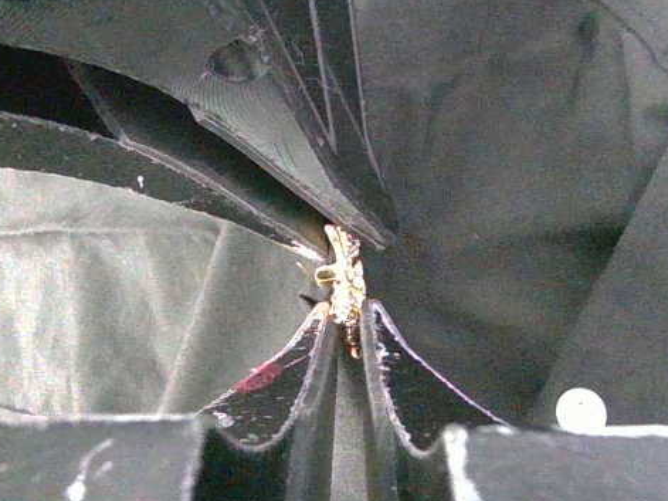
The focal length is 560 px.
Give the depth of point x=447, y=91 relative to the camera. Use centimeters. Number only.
17.8
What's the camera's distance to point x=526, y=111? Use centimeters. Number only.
16.2
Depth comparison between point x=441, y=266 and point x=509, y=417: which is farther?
point x=441, y=266
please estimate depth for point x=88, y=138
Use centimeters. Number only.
9.1
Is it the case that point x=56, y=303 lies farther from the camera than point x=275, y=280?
Yes
